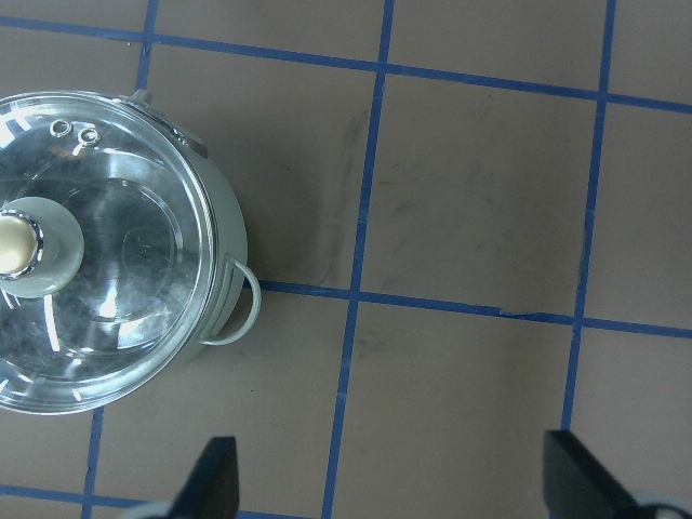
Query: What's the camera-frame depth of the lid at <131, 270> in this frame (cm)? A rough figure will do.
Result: The depth is 45 cm.
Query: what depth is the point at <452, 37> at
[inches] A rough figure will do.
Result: Depth: 20 in.
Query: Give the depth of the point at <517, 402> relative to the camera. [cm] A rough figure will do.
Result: Its depth is about 52 cm.
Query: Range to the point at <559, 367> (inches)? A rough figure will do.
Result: Depth: 20 in.
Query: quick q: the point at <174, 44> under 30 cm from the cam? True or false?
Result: false
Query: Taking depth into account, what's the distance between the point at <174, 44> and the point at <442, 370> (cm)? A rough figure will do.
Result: roughly 43 cm
